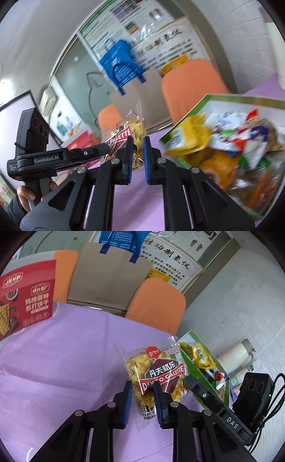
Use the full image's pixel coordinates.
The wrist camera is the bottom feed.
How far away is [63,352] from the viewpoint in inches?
6.95

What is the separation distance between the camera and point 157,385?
114 millimetres

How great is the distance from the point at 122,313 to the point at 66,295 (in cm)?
39.1

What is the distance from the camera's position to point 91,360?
0.203 meters

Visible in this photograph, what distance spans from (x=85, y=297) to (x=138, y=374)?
636mm

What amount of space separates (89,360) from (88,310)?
17.5 cm

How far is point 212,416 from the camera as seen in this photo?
0.200ft

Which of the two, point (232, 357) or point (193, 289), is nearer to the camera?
point (232, 357)

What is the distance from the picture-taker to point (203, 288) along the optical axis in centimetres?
79.3

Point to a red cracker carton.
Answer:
(26,301)

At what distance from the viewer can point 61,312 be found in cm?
22.4

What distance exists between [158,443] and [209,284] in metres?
1.198

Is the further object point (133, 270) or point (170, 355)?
point (133, 270)

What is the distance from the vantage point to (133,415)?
181mm

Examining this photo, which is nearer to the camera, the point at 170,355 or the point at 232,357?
the point at 170,355

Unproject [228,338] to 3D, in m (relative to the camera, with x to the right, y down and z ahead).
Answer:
(0.600, -0.125, 0.594)

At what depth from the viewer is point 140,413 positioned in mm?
119

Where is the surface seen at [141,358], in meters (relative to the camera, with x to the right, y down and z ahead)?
(-0.002, 0.004, 0.140)

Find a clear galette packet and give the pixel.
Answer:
[156,373]

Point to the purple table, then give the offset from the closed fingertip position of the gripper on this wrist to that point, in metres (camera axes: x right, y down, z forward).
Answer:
(62, 364), offset (-0.149, -0.019, 0.034)
